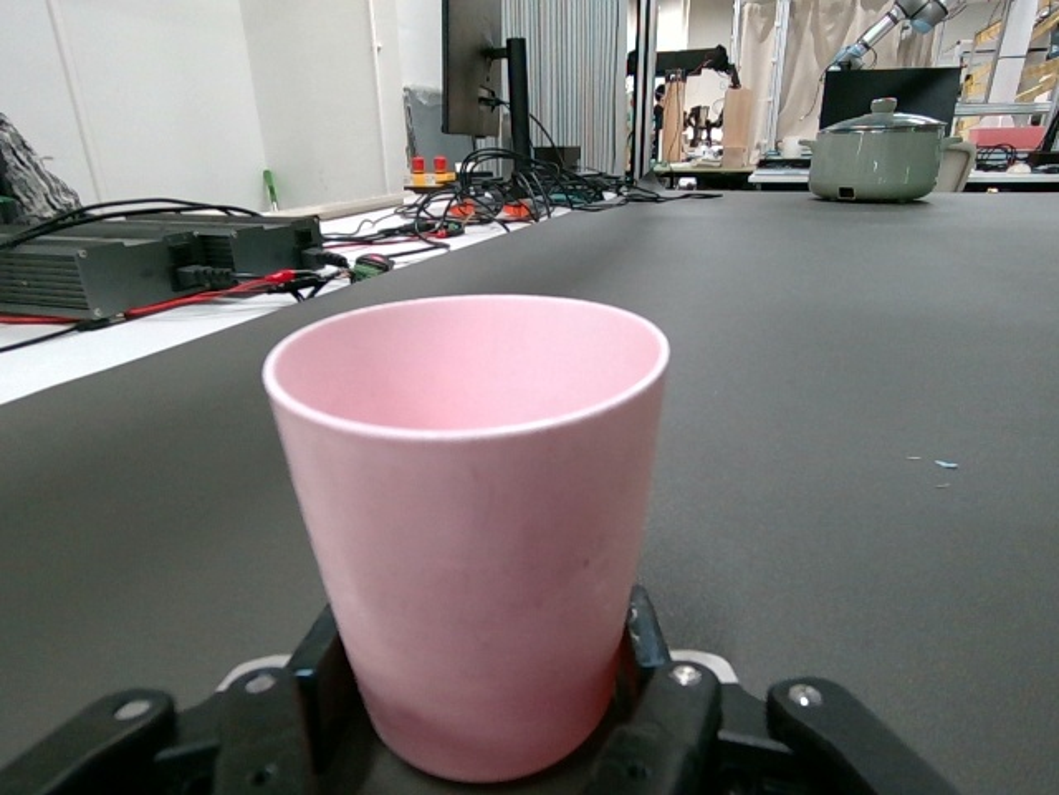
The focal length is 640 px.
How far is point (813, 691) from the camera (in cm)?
10.7
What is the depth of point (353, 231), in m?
1.029
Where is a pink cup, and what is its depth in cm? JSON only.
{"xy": [469, 434], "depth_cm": 8.6}
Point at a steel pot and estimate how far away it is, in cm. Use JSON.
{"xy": [881, 156], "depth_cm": 122.8}
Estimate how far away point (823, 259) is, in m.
0.672
